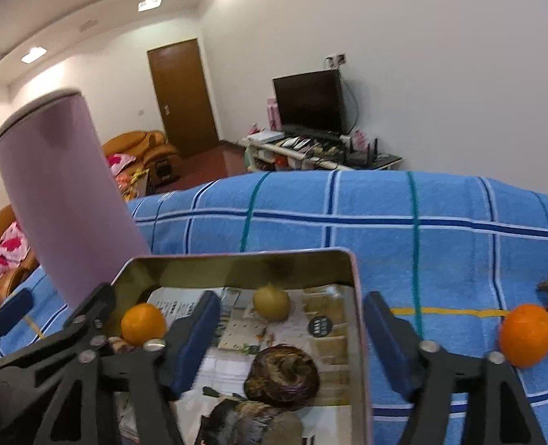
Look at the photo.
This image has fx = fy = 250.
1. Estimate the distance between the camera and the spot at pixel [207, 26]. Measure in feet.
9.8 feet
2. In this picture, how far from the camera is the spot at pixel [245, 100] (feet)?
9.4 feet
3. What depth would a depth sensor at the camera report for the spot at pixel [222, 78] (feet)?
10.6 feet
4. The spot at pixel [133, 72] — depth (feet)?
10.0 feet
